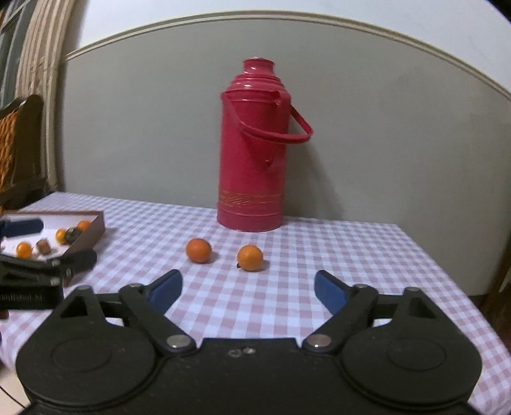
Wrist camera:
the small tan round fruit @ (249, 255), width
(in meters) About 0.039 meters.
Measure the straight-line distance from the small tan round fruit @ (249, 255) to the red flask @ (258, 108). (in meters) About 0.272 meters.
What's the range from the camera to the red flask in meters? About 0.419 meters.
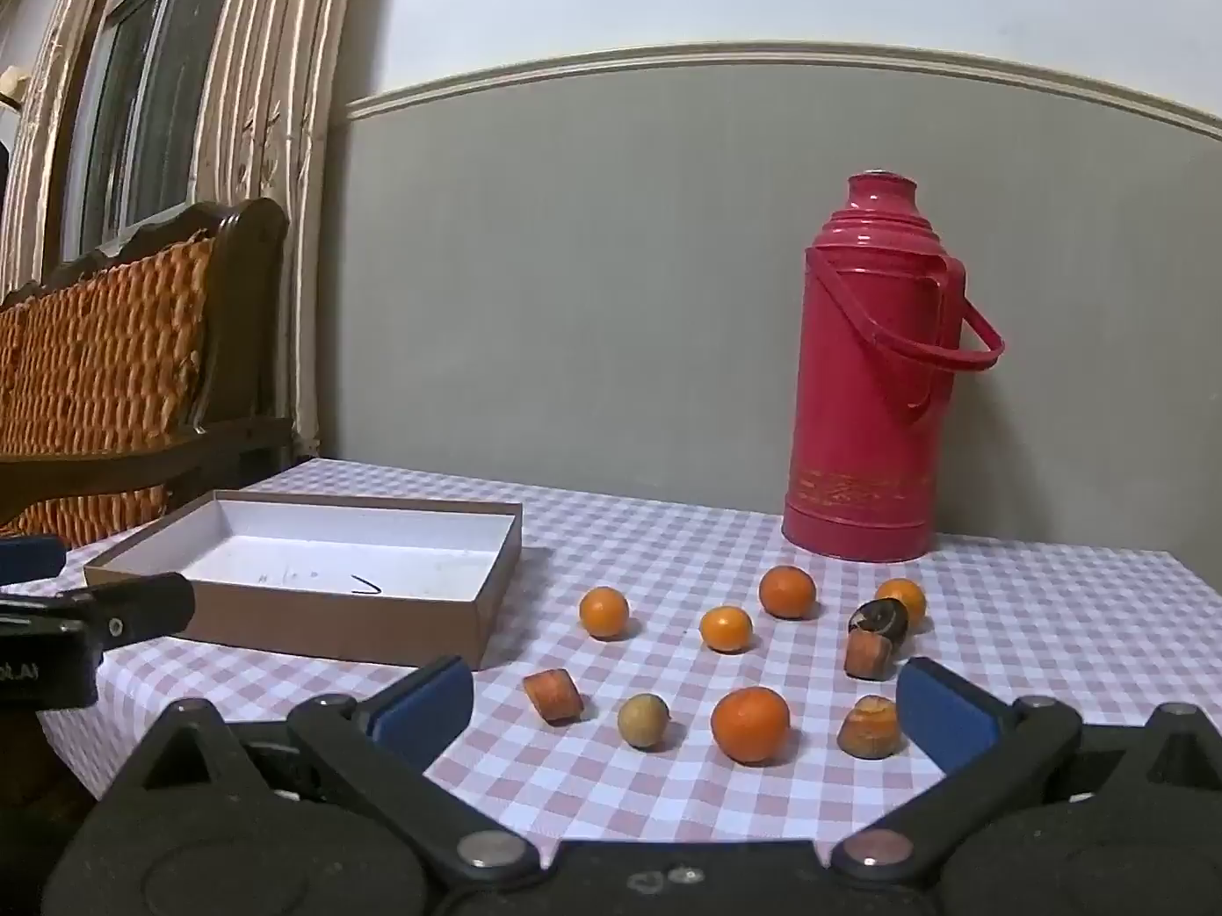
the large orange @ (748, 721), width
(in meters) About 0.038 meters.
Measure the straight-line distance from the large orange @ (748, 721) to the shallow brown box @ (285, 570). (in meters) About 0.408 meters.
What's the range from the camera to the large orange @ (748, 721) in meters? About 0.299 meters.
